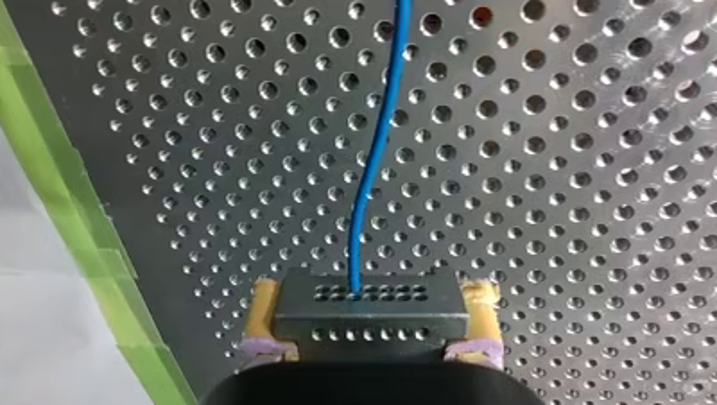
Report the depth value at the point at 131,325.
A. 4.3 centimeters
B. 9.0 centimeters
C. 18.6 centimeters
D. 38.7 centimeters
D
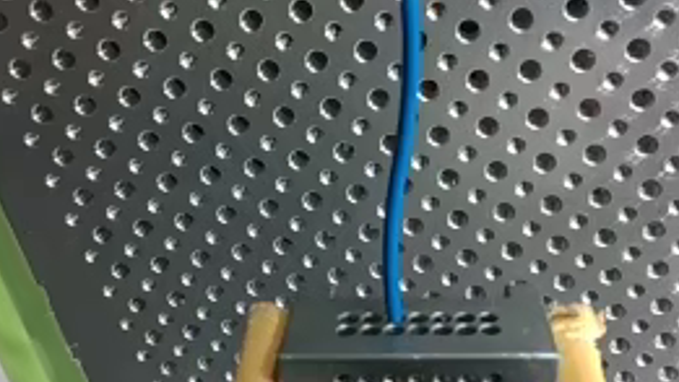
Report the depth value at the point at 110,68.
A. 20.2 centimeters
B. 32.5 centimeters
B
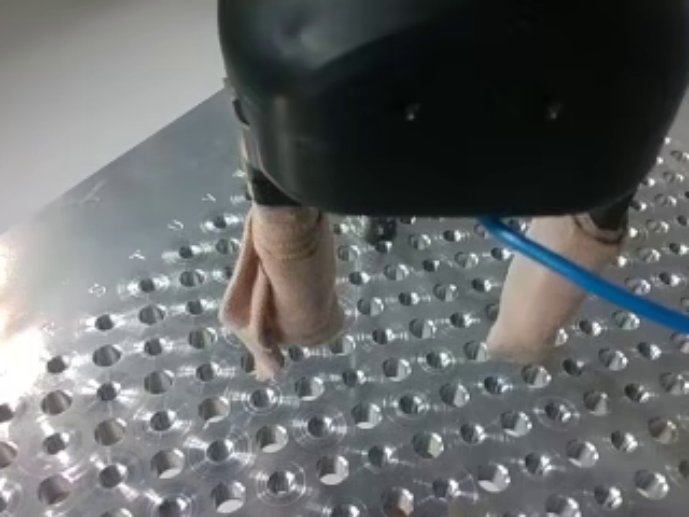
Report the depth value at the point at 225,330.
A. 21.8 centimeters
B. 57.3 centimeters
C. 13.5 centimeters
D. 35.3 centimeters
A
